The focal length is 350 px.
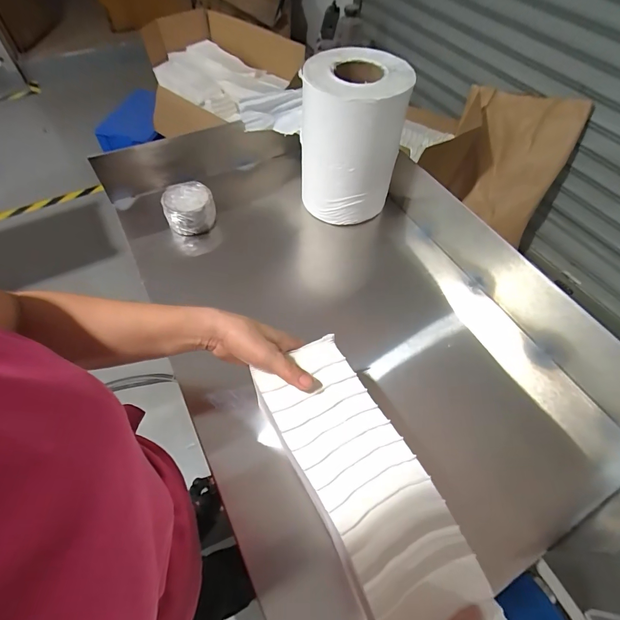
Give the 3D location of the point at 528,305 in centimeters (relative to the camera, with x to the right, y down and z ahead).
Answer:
(33.2, -0.6, 53.5)

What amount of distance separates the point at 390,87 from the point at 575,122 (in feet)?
4.306

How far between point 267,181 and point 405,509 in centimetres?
68.8

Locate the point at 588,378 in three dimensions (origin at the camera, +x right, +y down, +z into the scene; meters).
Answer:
(0.393, 0.097, 0.499)

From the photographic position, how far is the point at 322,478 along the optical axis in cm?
33.9

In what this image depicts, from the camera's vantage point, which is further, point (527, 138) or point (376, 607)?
point (527, 138)

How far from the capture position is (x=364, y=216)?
0.664m

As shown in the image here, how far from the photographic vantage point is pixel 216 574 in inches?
40.51

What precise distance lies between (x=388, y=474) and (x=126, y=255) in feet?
5.875

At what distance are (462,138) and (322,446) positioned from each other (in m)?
1.311

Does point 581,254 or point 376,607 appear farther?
point 581,254

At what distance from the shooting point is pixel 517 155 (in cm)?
154.6

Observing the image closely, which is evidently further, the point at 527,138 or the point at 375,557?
the point at 527,138

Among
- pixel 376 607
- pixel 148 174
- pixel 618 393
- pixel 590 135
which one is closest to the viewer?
pixel 376 607

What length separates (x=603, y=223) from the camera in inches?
58.15

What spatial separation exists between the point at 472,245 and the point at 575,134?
1.231 m

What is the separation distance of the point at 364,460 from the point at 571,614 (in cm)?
28.6

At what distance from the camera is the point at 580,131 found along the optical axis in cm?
135.5

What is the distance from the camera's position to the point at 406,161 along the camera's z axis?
64.8 centimetres

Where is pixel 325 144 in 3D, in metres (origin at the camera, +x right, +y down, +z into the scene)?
(0.025, -0.273, 0.583)

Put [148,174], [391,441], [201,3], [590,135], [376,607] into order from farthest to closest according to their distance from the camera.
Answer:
[201,3]
[590,135]
[148,174]
[391,441]
[376,607]

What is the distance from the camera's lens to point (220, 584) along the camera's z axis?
1.019 metres

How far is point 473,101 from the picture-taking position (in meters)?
1.497
